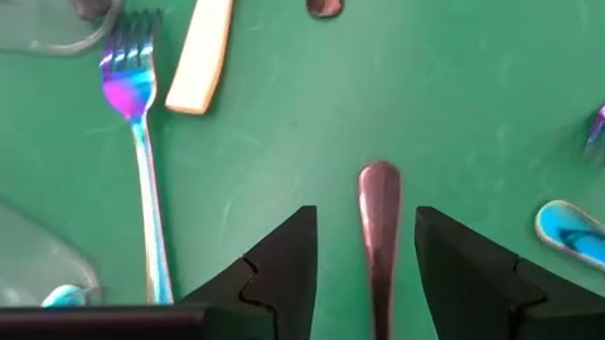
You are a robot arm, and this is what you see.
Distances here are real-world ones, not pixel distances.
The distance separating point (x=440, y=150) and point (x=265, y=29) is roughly 10.5 cm.
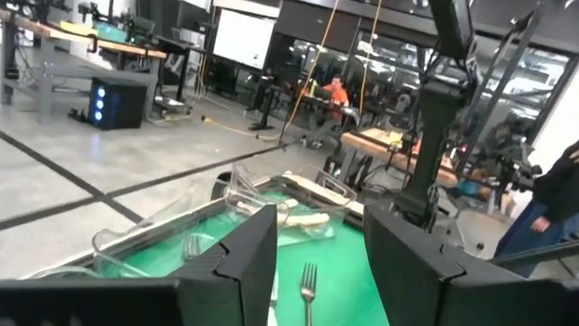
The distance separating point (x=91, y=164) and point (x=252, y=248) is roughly 258.4 cm.
